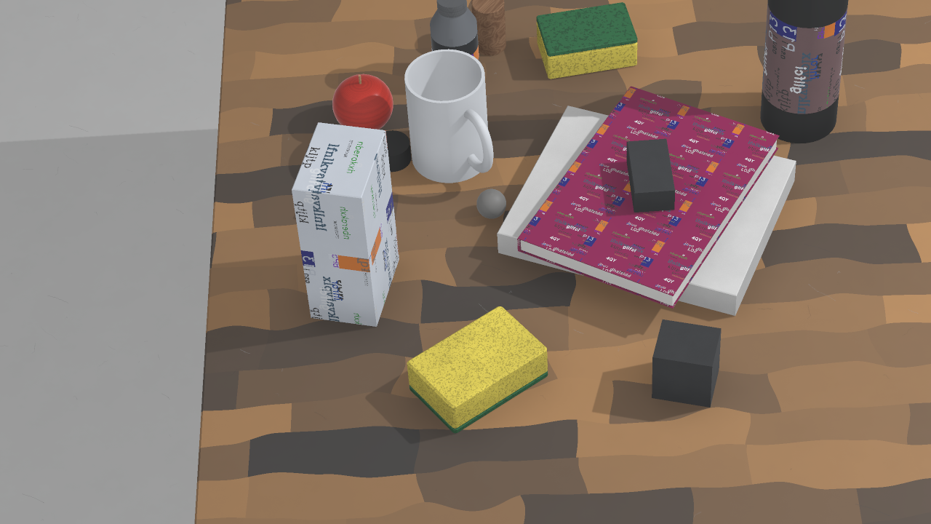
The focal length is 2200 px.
Q: What's the extra depth of point (x=589, y=15) beyond the sponge at (x=477, y=369)?
1: 0.23 meters
2: 0.32 meters
3: 0.45 meters
A: 2
Q: what is distance of the mug at (x=448, y=116) to the camera
1: 1.04 meters
2: 2.11 meters
A: 2
Q: depth of the block at (x=686, y=363)
1: 2.83 meters
2: 1.31 meters
3: 1.92 meters
A: 3
